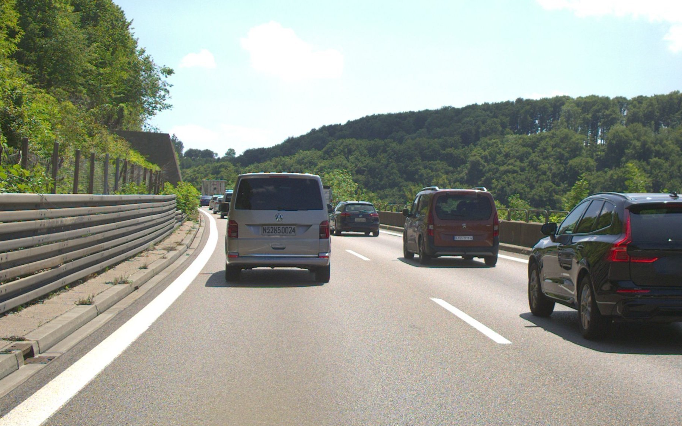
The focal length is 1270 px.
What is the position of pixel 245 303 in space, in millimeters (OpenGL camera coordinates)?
(-1372, -1286, -18276)

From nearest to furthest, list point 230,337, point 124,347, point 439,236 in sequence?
point 124,347, point 230,337, point 439,236

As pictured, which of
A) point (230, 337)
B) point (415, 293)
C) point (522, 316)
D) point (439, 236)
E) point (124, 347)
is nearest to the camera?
point (124, 347)

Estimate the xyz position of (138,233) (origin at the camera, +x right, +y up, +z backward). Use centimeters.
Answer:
(-423, -43, -2654)

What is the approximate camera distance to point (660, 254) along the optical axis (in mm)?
12672

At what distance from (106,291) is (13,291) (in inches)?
182

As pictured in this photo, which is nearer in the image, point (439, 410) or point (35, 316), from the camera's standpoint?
point (439, 410)

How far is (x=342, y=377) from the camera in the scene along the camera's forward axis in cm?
1084

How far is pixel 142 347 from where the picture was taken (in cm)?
1283

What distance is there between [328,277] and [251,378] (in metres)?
11.4

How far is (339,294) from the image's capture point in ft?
65.7

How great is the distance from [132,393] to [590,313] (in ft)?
20.3

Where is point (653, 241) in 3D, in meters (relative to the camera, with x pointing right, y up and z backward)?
(3.14, -0.29, -12.83)

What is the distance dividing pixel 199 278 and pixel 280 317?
22.7 feet

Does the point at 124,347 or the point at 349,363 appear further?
the point at 124,347

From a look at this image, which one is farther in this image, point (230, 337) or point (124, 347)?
point (230, 337)

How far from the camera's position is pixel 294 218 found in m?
21.4

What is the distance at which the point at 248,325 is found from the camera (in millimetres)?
15082

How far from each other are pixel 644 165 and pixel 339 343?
105ft

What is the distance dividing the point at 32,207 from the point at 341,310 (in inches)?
173

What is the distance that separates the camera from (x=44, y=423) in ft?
28.0

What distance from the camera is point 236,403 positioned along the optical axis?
9337 mm

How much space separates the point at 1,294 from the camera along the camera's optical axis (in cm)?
1343
